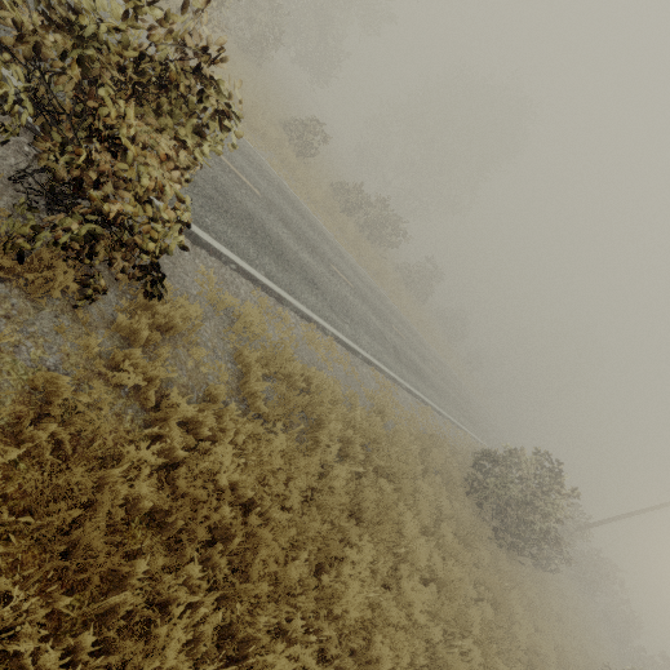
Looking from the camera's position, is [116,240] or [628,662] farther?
[628,662]

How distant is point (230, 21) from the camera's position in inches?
954

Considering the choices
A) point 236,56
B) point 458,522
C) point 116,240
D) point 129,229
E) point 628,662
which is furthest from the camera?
point 628,662

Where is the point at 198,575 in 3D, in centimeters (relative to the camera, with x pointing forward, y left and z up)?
(374, 129, -227)

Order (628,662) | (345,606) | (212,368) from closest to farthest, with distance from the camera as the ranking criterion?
1. (345,606)
2. (212,368)
3. (628,662)

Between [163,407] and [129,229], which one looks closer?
[129,229]

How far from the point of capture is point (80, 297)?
4.25 meters

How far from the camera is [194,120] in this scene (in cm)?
357

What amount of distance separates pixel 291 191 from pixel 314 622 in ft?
46.5

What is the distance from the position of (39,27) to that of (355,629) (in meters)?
6.50

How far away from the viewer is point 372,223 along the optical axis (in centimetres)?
2709

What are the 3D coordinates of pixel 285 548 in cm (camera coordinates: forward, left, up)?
(499, 61, -263)

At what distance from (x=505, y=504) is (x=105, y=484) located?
15477mm

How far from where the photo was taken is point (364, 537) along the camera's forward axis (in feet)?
22.0

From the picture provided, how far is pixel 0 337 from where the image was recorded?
3259mm

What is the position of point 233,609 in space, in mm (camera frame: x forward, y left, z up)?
(3935, 1012, -2719)

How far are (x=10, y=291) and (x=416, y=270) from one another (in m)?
33.3

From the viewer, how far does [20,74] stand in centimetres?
286

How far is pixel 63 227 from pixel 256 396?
11.8 ft

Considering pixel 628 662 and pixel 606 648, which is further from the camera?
pixel 628 662

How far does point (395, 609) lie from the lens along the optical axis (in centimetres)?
624

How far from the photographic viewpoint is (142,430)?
431 centimetres
